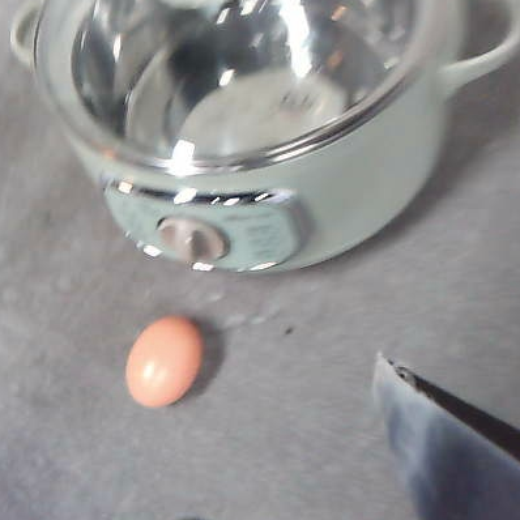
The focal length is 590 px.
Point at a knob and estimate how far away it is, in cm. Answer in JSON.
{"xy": [191, 241], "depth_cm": 31.6}
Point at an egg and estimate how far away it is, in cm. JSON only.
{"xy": [165, 356], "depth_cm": 35.1}
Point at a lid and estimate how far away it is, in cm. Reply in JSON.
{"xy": [188, 59], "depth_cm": 44.0}
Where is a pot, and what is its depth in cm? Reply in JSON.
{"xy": [248, 97], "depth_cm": 45.0}
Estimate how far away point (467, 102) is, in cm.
41.4
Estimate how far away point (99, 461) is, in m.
0.369
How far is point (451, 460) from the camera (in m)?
0.105
